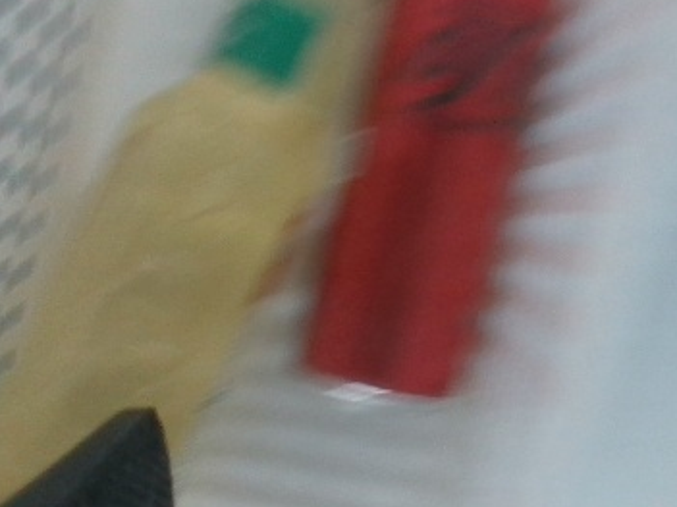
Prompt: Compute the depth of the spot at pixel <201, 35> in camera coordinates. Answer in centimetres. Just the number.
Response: 31.0

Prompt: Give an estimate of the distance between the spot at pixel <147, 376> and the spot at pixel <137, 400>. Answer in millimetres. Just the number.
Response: 7

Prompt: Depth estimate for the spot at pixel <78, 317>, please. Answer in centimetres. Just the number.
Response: 24.3

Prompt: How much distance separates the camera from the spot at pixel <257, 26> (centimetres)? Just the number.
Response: 24.7

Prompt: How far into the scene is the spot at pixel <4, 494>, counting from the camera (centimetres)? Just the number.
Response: 24.5

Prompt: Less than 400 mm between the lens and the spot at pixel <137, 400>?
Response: Yes.

